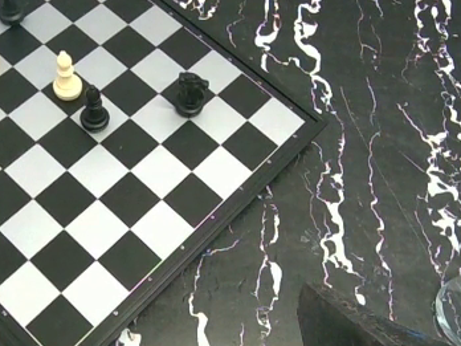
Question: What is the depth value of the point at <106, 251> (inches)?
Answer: ~14.9 in

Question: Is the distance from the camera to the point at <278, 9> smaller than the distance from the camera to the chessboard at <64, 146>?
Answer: nope

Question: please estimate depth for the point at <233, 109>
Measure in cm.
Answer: ~46.1 cm

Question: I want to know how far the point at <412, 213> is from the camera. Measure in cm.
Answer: ~47.0 cm

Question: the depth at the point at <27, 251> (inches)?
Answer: ~14.5 in

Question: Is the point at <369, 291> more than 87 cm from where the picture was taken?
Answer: nope

